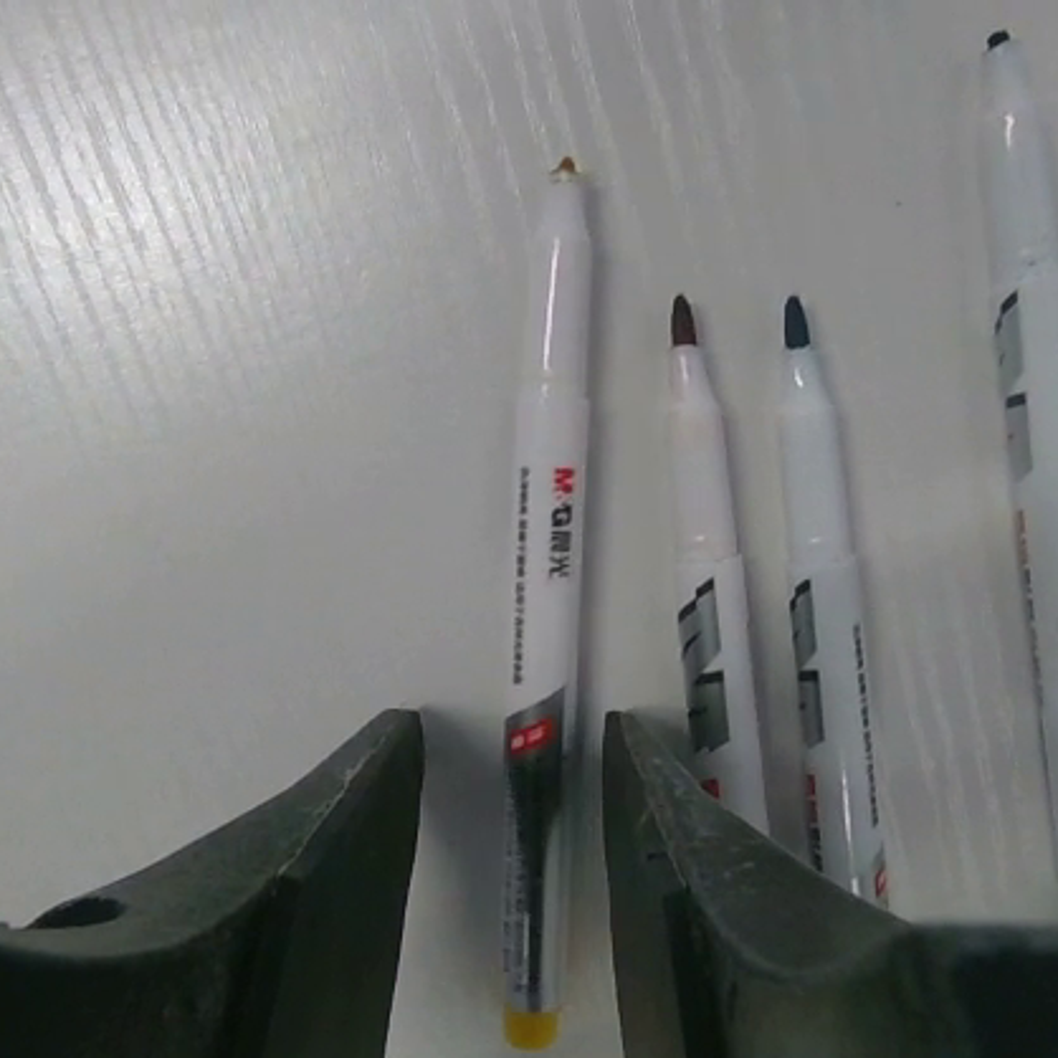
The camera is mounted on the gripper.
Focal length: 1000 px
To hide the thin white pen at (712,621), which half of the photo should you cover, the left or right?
right
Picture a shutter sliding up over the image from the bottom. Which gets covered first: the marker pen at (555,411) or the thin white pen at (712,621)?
the thin white pen
